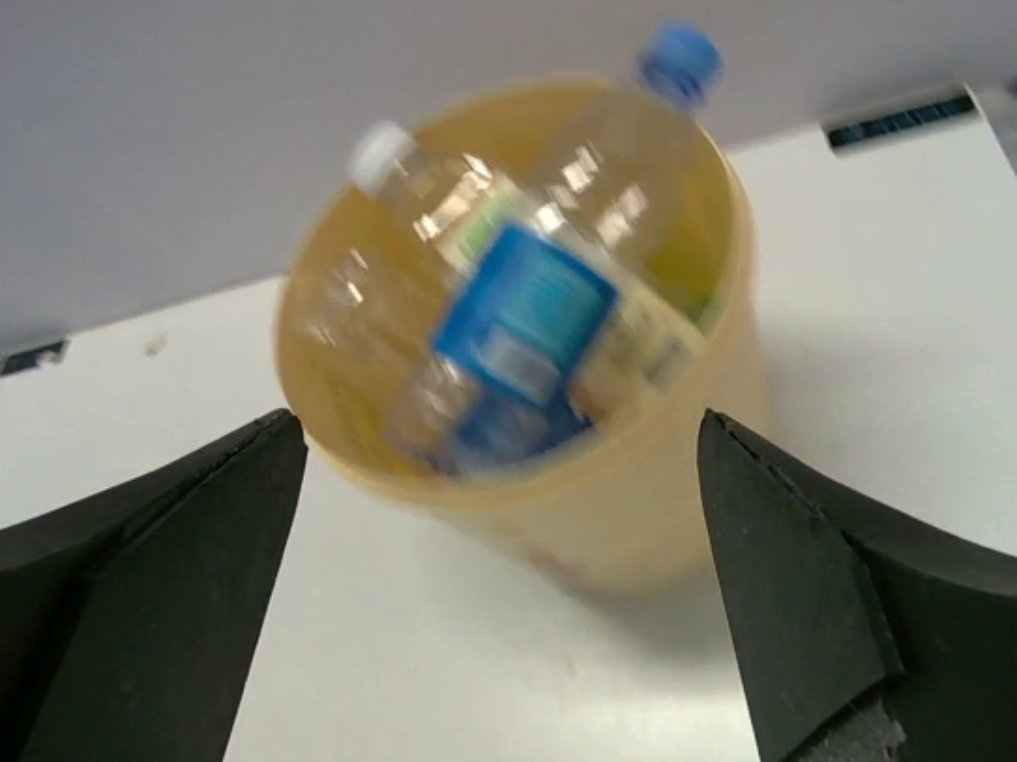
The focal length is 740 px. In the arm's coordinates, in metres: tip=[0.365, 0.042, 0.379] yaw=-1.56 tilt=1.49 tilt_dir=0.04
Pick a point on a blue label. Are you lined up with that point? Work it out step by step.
Blue label: pixel (519, 328)
Spot straight below the gripper: (754, 702)
Offset right in the picture: about -0.038 m
Offset up in the picture: about 0.101 m
Picture right, in the arm's axes = (cos(yaw), sin(yaw)) = (cos(-1.56), sin(-1.56)) = (0.011, -1.000)
Picture up, in the arm's axes = (-sin(yaw), cos(yaw)) = (1.000, 0.011)
Move = offset right * picture right + offset up * picture up = -0.038 * (0.011, -1.000) + 0.101 * (1.000, 0.011) = (0.101, 0.039) m
New position = tip + move = (0.365, 0.042) + (0.101, 0.039) = (0.466, 0.081) m
Distance to move = sqrt(0.101^2 + 0.039^2) = 0.108 m
Lined up (within 0.02 m)? 0.108 >= 0.02, so no
